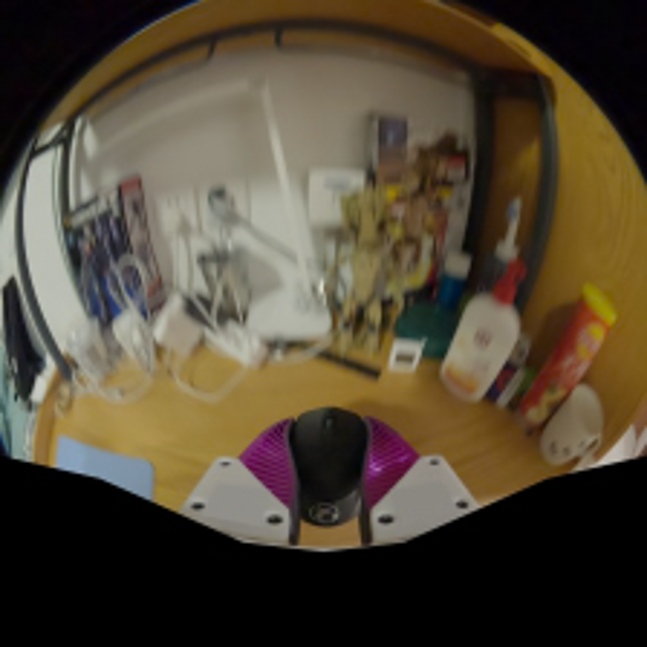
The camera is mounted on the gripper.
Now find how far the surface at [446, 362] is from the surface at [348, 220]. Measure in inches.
~10 in
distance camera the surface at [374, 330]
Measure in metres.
~0.38 m
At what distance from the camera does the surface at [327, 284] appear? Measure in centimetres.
~40 cm
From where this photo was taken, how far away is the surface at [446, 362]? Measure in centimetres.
~33 cm
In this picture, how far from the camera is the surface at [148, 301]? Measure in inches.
~16 in
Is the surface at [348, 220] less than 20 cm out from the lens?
No
